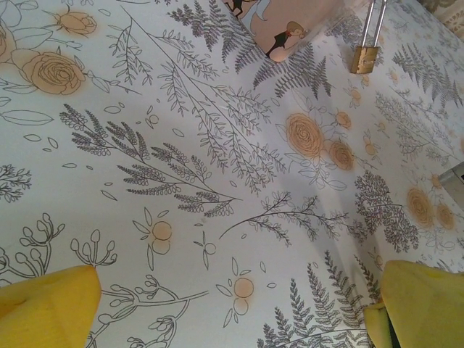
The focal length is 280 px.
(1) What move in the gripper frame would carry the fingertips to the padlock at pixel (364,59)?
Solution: Right 128 millimeters / up 53 millimeters / forward 237 millimeters.
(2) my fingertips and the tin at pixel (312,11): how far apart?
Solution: Approximately 188 millimeters.
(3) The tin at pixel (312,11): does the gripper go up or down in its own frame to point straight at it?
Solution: Up.
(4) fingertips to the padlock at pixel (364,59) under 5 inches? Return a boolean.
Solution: False
